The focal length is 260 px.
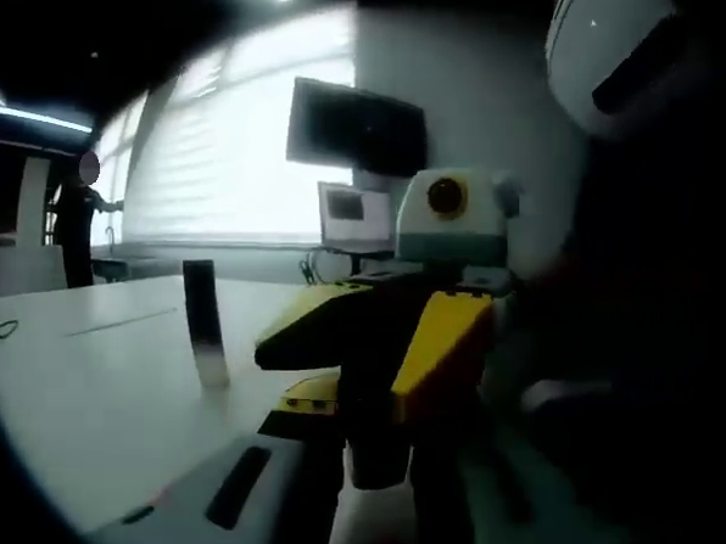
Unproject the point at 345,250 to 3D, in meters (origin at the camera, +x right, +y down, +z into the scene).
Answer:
(-0.064, -0.080, 0.941)

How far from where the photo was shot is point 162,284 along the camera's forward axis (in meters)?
0.714

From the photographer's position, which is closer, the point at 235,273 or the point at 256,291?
the point at 256,291

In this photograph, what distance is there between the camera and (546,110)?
0.869 metres

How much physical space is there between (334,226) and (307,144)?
335 millimetres

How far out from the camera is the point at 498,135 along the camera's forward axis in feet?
3.172

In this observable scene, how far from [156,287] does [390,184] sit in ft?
3.459

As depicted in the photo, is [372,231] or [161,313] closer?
[161,313]

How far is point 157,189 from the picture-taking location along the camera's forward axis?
1.555 m

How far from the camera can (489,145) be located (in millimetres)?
987

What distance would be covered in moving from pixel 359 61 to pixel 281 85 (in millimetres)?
510

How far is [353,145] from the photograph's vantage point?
93.1cm

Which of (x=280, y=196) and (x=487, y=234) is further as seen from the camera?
(x=280, y=196)

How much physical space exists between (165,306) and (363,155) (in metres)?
0.867

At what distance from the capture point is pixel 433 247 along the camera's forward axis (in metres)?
0.169

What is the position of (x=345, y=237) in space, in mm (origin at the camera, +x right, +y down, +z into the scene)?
(-69, -133, 999)

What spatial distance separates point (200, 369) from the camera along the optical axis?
8.13 inches
